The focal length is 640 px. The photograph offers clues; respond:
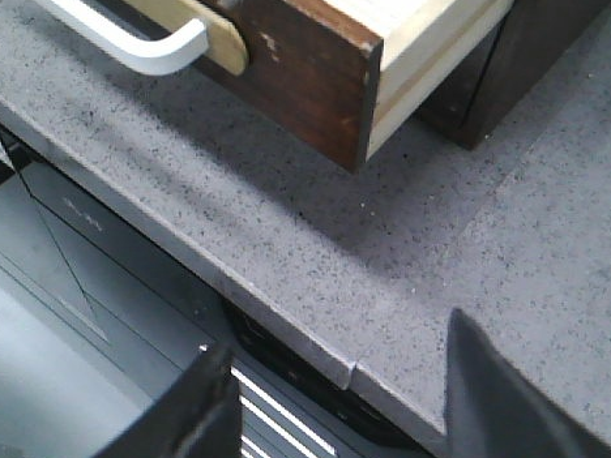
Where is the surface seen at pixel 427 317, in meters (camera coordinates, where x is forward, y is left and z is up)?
(0.369, -0.070, -0.051)

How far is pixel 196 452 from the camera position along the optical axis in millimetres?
81

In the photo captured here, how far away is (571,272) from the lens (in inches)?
15.28

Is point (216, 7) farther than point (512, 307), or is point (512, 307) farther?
point (512, 307)

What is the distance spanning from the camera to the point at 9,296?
1.27 meters

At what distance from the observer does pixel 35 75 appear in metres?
0.45

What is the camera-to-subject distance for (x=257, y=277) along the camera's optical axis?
0.38 meters

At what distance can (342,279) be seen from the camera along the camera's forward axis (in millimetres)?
379

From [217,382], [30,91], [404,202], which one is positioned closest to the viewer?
[217,382]

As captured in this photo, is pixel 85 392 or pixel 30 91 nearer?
pixel 30 91

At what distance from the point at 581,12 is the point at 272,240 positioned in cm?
27.0

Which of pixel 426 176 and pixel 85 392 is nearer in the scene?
pixel 426 176

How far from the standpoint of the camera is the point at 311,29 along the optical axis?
237mm

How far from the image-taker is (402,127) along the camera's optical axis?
17.27 inches

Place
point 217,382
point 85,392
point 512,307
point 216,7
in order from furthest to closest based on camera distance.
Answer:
point 85,392
point 512,307
point 216,7
point 217,382

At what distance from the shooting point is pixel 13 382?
3.902 feet

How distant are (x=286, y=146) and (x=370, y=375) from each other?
0.529 ft

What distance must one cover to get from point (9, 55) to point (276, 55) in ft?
0.91

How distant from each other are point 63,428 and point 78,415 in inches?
1.23

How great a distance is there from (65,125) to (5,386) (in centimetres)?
91.3

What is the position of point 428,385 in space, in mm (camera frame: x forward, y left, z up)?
(348, -67, -85)

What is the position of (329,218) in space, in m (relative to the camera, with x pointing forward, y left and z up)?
(0.399, -0.015, 0.007)

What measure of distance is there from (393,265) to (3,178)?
16.06 inches
